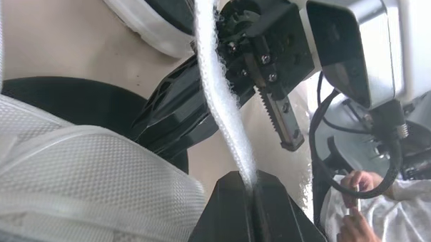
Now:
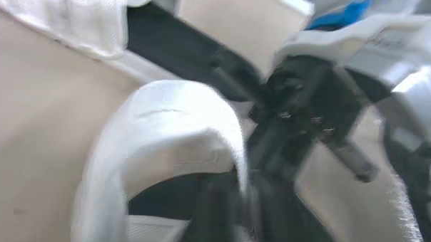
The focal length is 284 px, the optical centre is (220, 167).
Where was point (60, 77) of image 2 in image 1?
out of view
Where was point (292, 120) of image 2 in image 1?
[237, 53]
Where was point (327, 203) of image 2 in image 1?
hidden
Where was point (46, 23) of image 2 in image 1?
out of view
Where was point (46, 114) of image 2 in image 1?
out of view
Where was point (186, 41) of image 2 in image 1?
out of view
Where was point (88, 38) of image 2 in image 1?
out of view
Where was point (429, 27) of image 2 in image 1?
out of view
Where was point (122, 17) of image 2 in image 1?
out of view
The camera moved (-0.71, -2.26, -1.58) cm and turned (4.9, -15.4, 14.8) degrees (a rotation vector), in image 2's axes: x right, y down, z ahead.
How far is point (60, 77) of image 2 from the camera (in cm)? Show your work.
Match in image 1: out of view, so can't triangulate
Estimated depth: about 21.0 cm
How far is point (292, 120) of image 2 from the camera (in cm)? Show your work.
Match in image 1: (237, 53)
Lens distortion: small
Corrected for the turn = (237, 53) rotated by (-4.9, 15.4, -14.8) degrees = (286, 66)
Parallax in y = 66 - 120 = -54 px
Pixels from centre = 66 - 167 = -101 px
Depth = (focal length * move down - pixels from centre * move ahead) / parallax = (284 * (-2.26) - (-101) * (-1.58)) / (-54) = (-641.84 - 159.58) / (-54) = -801.42 / (-54) = 14.8 cm
